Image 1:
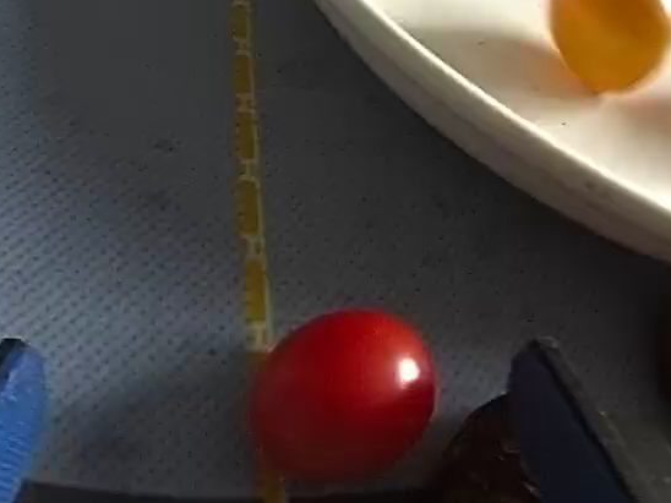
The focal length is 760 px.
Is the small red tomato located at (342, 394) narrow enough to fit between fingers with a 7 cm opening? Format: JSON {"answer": true}
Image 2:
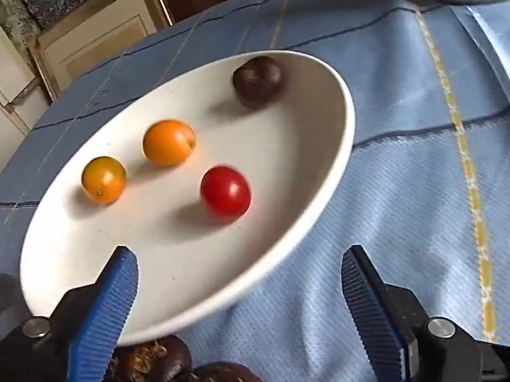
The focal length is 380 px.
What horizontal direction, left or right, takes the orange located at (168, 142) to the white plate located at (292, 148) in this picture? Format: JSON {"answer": "right"}
